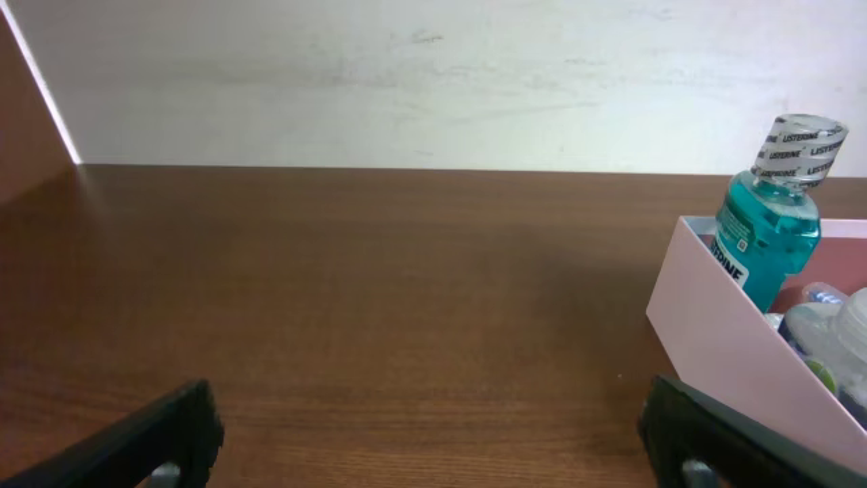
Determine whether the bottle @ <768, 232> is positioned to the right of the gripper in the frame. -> Yep.
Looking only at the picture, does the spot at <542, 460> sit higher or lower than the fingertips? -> The spot at <542, 460> is lower in the picture.
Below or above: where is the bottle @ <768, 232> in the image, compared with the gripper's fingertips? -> In the image, the bottle @ <768, 232> is above the gripper's fingertips.
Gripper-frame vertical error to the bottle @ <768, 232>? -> In the gripper's frame, the vertical correction needed to align with the bottle @ <768, 232> is 2.6 centimeters down.
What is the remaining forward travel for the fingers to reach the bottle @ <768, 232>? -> The forward distance from the fingertips along the gripper's axis to the bottle @ <768, 232> is 14.7 centimeters.
